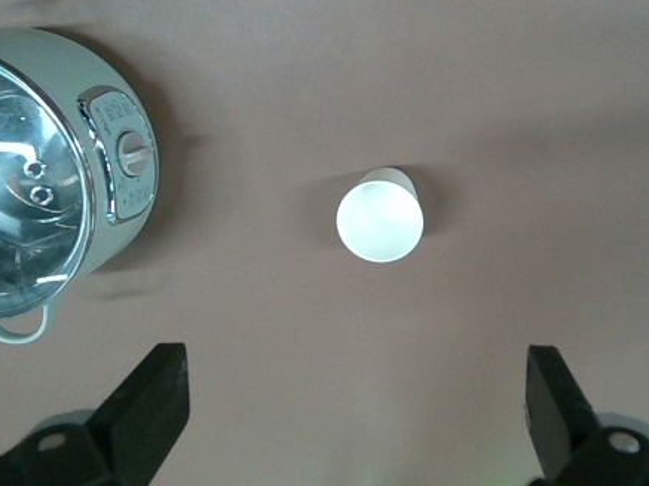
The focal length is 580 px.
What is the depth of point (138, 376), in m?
0.13
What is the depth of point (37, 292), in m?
0.50
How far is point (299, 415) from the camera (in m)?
0.67
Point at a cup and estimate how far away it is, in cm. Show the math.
Location: (380, 213)
Edge pixels: (354, 188), (413, 248)
Size in pixels = √((413 − 354)² + (248 − 188)²) = 84 px
Actual size ≈ 7.5 cm
Distance = focal length × actual size ÷ size in pixels = 580 × 7.5 ÷ 84 = 51.8 cm
